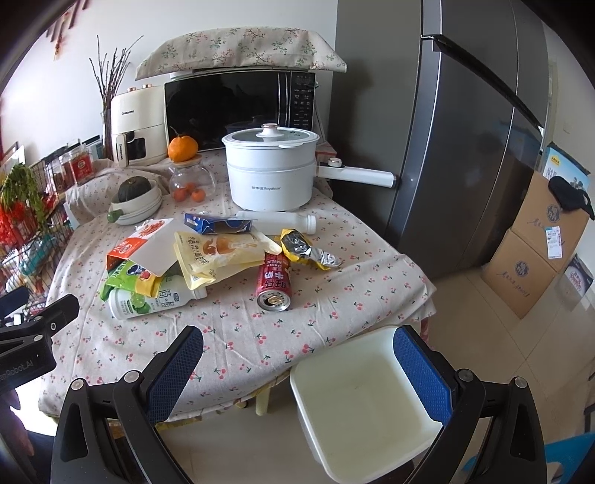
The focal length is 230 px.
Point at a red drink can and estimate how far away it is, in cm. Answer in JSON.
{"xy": [273, 286], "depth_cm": 30.3}
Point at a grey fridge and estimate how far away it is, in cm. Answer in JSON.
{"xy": [441, 96], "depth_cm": 32.9}
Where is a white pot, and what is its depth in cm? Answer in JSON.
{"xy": [271, 162], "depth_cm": 43.6}
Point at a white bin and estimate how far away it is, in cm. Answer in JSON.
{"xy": [352, 410], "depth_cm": 36.9}
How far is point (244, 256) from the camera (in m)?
0.321
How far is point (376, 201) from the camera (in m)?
0.664
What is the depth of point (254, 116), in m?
0.563
